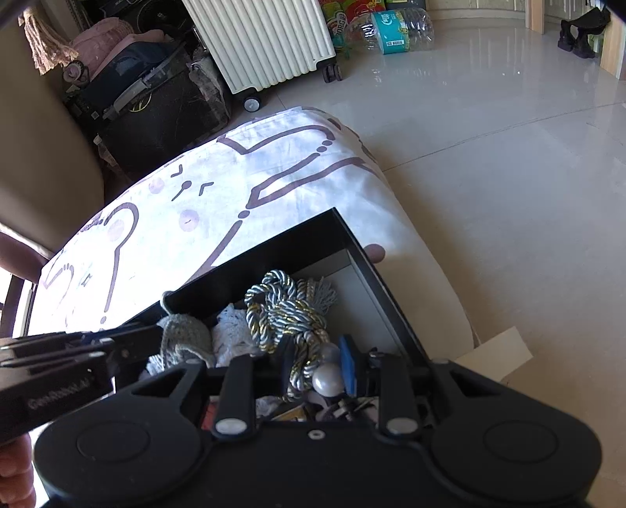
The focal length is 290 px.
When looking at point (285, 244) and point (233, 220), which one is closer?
point (285, 244)

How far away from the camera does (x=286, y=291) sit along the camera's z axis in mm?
188

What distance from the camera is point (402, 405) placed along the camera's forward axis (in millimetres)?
63

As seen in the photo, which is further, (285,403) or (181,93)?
(181,93)

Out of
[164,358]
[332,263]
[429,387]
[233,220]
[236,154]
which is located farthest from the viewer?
[236,154]

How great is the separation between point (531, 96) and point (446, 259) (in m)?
0.64

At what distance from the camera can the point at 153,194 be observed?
387 mm

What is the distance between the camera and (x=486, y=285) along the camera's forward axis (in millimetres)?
362

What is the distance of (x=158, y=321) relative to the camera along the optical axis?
7.62 inches

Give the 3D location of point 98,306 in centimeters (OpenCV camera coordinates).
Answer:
(-30.0, 4.8, 30.9)

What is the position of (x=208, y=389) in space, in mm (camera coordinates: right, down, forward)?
(-35, 38, 83)

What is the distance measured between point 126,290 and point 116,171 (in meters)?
0.71

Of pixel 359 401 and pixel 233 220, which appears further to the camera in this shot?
pixel 233 220

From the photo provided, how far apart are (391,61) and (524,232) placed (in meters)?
0.75

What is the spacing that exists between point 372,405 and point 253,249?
0.12 metres

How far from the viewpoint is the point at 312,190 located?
289 millimetres

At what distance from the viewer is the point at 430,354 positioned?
19.4 cm

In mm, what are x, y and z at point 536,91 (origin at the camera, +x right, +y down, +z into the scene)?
(636, -527, 545)

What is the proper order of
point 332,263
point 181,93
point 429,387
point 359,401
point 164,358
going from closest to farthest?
point 429,387 → point 359,401 → point 164,358 → point 332,263 → point 181,93

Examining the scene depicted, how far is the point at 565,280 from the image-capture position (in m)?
0.33

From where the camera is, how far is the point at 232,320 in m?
0.20

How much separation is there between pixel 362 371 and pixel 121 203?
49.7 cm

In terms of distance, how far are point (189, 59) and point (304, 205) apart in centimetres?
83.9
